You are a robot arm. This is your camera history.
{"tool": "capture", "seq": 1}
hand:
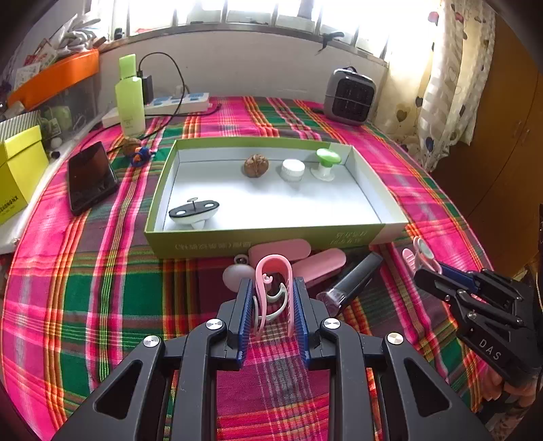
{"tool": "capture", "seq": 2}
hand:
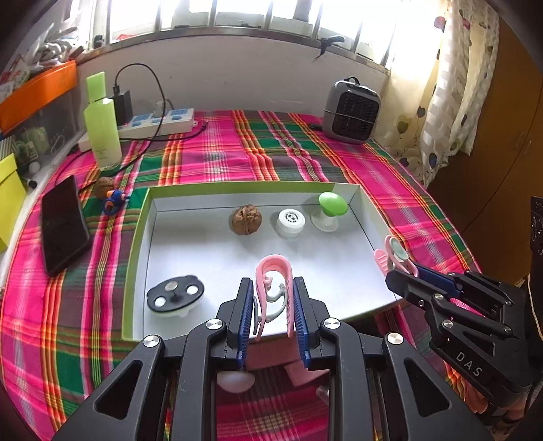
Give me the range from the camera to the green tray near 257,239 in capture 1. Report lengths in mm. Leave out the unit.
157

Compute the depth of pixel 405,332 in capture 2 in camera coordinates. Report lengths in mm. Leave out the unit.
161

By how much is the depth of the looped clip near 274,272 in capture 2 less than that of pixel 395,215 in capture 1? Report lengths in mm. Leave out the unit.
76

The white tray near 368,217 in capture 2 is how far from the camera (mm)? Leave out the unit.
226

